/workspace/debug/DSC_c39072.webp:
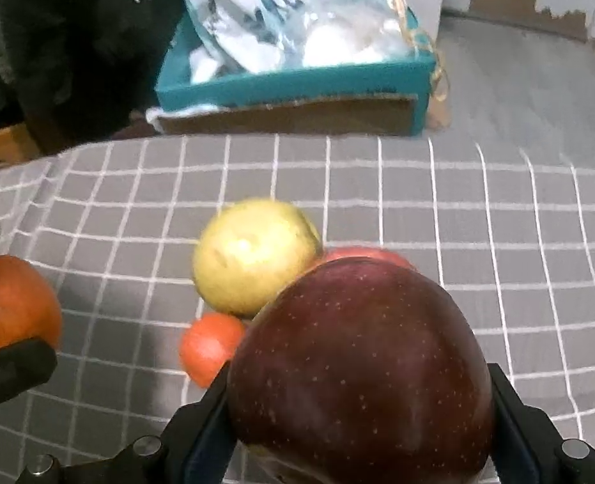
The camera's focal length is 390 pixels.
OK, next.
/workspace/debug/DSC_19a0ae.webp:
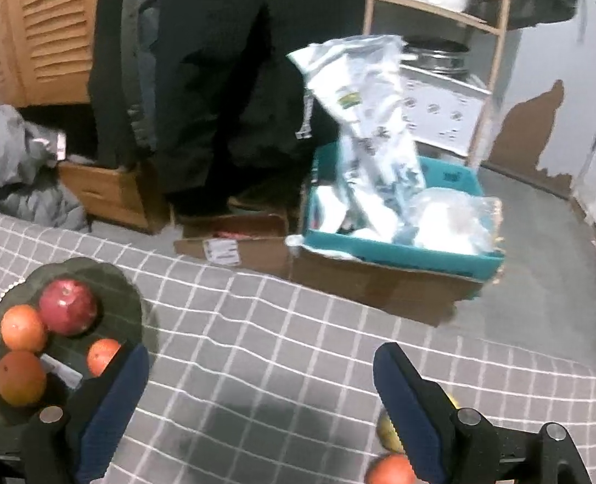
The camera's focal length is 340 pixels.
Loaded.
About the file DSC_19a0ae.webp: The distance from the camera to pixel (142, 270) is 39.7 cm.
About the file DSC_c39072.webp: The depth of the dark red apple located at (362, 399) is 6.8 cm.
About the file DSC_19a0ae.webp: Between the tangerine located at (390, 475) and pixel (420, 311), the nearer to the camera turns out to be the tangerine located at (390, 475).
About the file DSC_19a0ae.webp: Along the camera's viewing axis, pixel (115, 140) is 60.7 cm out.
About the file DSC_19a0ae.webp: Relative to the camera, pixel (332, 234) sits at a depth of 51.1 cm.
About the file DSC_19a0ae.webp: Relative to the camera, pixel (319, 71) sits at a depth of 45.6 cm.
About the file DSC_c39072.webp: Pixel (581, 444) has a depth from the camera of 5.9 cm.
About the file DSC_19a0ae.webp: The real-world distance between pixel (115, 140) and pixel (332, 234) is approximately 48.1 cm.
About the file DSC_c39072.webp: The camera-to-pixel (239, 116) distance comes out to 47.8 cm.
